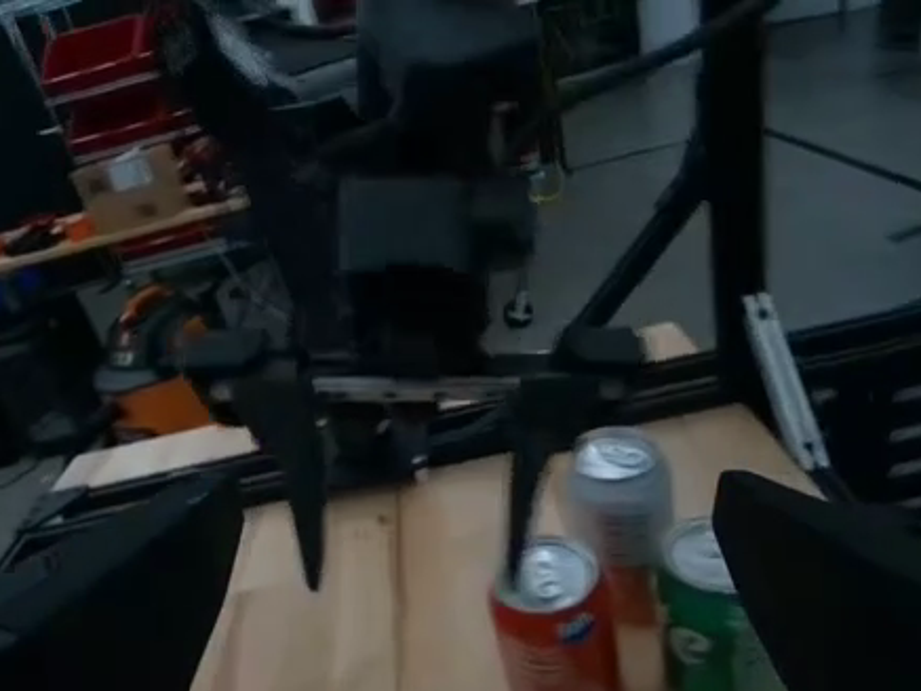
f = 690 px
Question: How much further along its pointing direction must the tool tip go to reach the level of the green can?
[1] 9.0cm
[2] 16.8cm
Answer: 2

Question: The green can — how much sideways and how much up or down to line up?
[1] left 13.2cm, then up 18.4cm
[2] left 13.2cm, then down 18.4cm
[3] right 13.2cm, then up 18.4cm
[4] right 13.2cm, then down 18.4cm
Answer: 4

